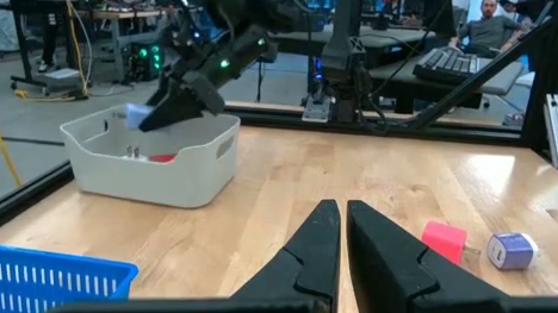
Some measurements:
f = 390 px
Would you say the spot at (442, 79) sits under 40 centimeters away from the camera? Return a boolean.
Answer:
False
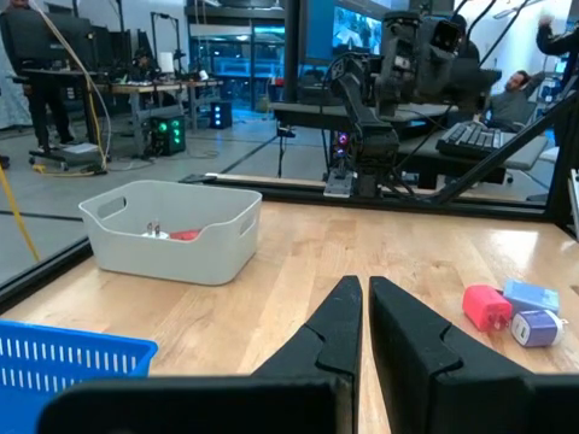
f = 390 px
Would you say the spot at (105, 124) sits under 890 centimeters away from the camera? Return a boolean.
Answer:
True
